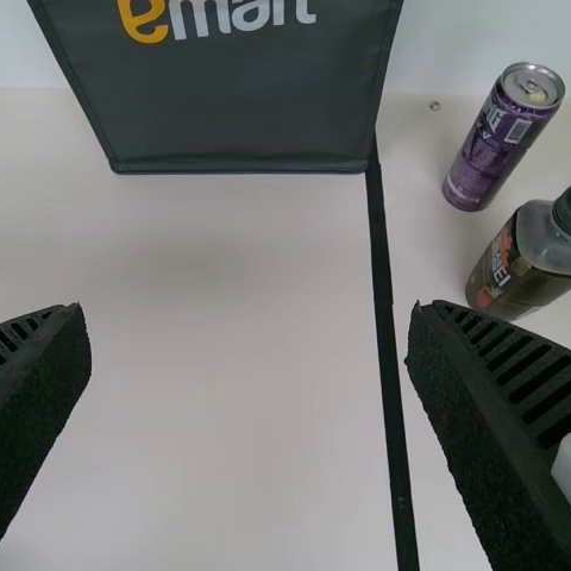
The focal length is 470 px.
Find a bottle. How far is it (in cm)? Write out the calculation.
Pixel: (545, 250)
Edges: (516, 210), (568, 290)
Size in pixels = √((568 - 516)² + (290 - 210)²) = 95 px
Physical size ≈ 7.6 cm
Distance from the camera = focal length · physical size / size in pixels = 470 · 7.6 / 95 = 37.6 cm
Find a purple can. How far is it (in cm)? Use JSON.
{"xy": [526, 95], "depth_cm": 39.1}
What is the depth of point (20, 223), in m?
0.505
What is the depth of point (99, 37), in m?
0.369
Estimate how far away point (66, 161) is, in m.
0.541
